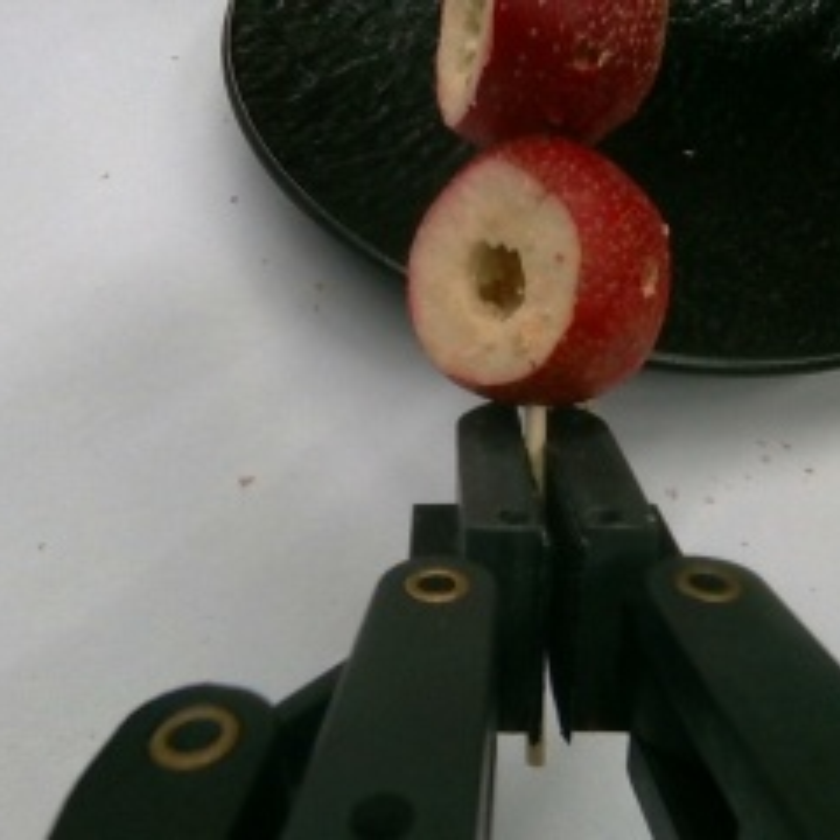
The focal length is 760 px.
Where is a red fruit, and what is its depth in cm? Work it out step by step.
Location: (540, 257)
Opposite edges: (540, 138), (540, 404)
Size in the image = 404 − 138 = 266 px
True size ≈ 3.0 cm
Distance = focal length × true size / size in the image = 760 × 3.0 / 266 = 8.6 cm
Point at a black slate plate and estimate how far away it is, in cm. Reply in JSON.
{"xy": [834, 148], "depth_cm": 19.7}
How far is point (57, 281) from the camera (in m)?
0.166
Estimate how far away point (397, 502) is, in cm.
14.5
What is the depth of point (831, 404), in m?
0.166
